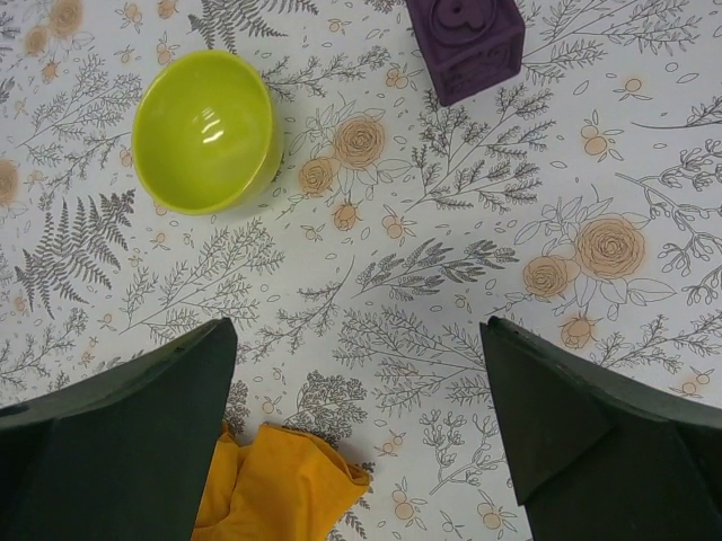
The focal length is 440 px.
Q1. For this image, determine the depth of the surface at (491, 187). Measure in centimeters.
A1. 29.1

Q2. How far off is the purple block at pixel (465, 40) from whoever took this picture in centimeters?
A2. 24.7

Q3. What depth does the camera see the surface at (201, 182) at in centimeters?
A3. 33.4

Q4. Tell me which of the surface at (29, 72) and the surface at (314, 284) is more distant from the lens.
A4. surface at (29, 72)

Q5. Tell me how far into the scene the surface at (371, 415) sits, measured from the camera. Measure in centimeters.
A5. 30.8

